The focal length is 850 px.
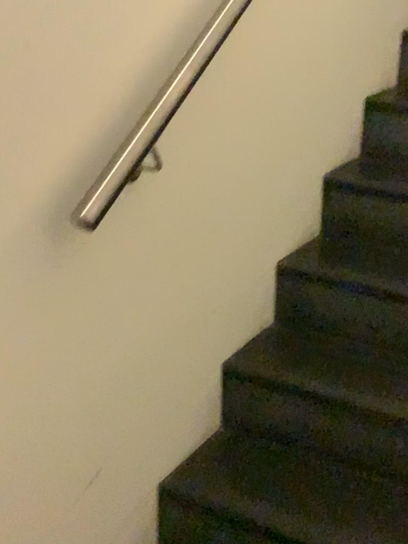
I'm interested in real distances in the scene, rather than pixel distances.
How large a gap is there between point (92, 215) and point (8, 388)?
0.30 meters

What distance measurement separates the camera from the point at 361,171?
234cm

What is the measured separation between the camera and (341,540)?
5.43ft

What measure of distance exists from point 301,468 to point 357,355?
313 millimetres

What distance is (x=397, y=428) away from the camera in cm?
183

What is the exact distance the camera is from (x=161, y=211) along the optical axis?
1597 mm

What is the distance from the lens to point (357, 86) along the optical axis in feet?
7.65

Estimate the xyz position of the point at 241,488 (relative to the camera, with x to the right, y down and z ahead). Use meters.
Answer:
(0.08, 0.45, 1.78)

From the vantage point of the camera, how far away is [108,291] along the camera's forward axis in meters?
1.50

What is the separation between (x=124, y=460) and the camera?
1.67m

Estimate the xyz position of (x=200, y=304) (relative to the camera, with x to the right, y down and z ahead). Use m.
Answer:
(-0.01, 0.07, 1.81)

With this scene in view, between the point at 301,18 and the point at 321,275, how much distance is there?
0.62m

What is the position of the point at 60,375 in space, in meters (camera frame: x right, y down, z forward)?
(-0.24, 0.17, 1.44)

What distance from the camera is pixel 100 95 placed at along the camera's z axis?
4.51ft

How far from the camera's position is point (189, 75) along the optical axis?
1.55 m
